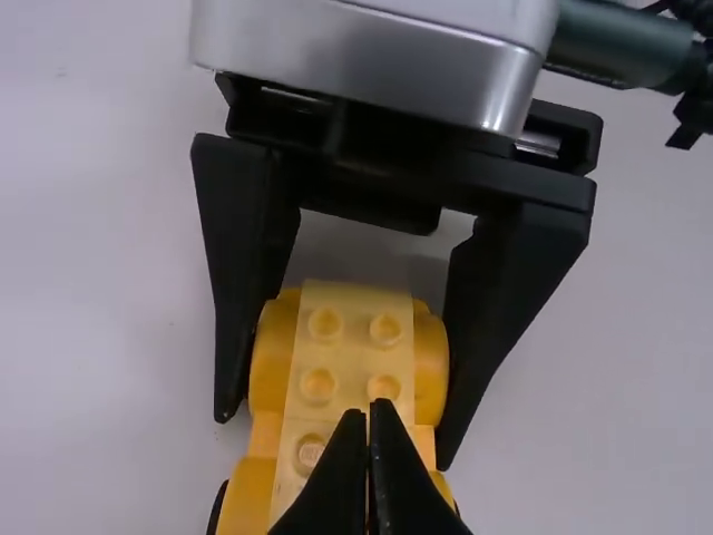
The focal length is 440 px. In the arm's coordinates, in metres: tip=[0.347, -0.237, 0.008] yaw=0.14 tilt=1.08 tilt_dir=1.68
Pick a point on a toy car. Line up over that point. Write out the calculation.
Toy car: at (312, 402)
Going straight down, the gripper lands at: (360, 471)
Error right in the image ≈ -0.013 m
Error up in the image ≈ 0.008 m
Image right, in the arm's axes = (cos(yaw), sin(yaw)) = (cos(0.14), sin(0.14)) = (0.990, 0.140)
Image up, in the arm's axes = (-sin(yaw), cos(yaw)) = (-0.140, 0.990)
Move = error right × image right + error up × image up = -0.013 × (0.990, 0.140) + 0.008 × (-0.140, 0.990) = (-0.014, 0.006) m
Goal = tip + move = (0.347, -0.237) + (-0.014, 0.006) = (0.333, -0.231) m
Distance to move = √((-0.014)² + 0.006²) = 0.015 m
Lined up before the move (within 0.02 m)? 0.015 < 0.02, so yes
